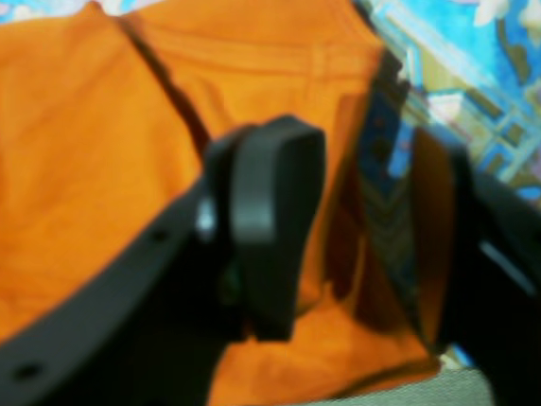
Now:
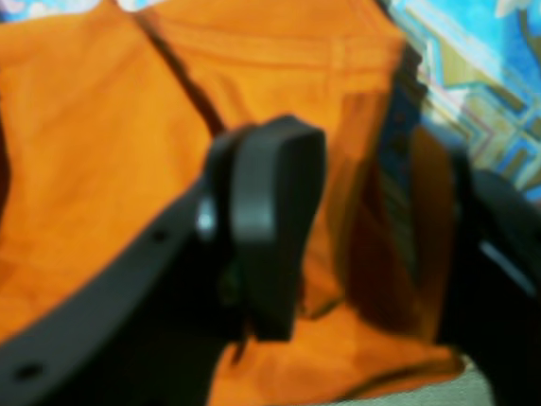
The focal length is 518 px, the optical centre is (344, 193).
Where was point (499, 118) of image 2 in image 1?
[477, 124]
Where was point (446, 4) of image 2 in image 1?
[427, 12]
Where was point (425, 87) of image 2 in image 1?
[404, 93]
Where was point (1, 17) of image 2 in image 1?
out of view
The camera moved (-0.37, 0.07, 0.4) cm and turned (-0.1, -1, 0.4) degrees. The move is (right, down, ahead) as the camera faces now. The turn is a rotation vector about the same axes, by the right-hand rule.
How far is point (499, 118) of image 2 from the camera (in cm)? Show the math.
Same point in image 1: (477, 124)
Lens distortion: small
Corrected for the turn = (477, 124) rotated by (0.1, 1, -0.4) degrees = (486, 122)
Parallax in x = 486 - 499 = -13 px
Pixels from centre = 486 - 344 = 142 px
Depth = (focal length * move right - pixels from centre * move ahead) / parallax = (518 * (-0.37) - 142 * 0.4) / (-13) = (-191.66 - 56.8) / (-13) = -248.46 / (-13) = 19.1 cm
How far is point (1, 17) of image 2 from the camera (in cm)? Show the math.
Same point in image 1: out of view, so can't triangulate
Estimated depth: about 20.8 cm
